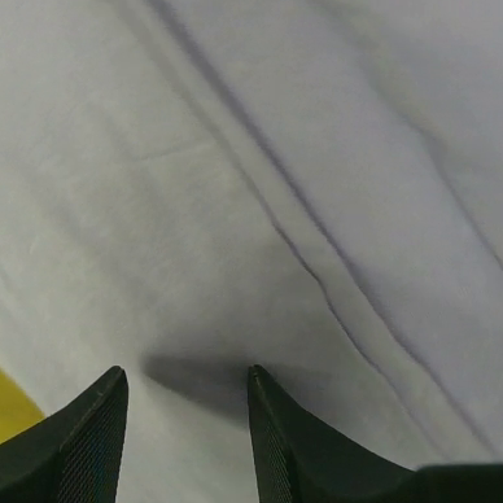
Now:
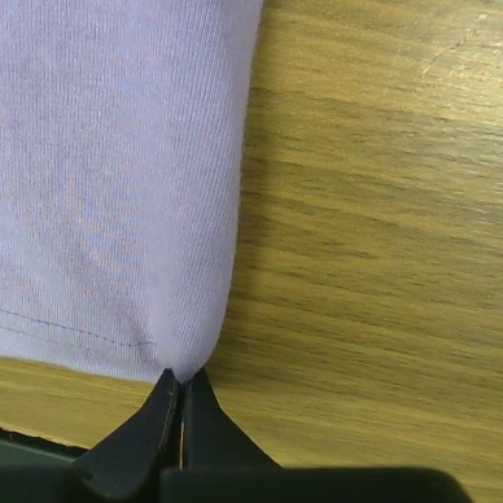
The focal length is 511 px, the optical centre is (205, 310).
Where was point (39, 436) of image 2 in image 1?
out of view
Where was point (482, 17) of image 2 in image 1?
out of view
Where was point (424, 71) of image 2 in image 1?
out of view
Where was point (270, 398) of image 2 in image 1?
out of view
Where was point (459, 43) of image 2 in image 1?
out of view
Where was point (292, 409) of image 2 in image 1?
out of view
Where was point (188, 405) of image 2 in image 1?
on the gripper
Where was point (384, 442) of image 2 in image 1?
out of view
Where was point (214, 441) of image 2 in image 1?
on the gripper
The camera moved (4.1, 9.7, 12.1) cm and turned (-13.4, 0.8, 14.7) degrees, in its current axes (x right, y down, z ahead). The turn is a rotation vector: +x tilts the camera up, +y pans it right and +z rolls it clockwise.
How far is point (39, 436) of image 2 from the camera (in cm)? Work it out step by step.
Match in image 1: out of view, so can't triangulate
Depth by eye ≈ 19.3 cm
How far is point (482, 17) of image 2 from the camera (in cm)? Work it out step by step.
Match in image 1: out of view, so can't triangulate
Depth by eye ≈ 7.7 cm
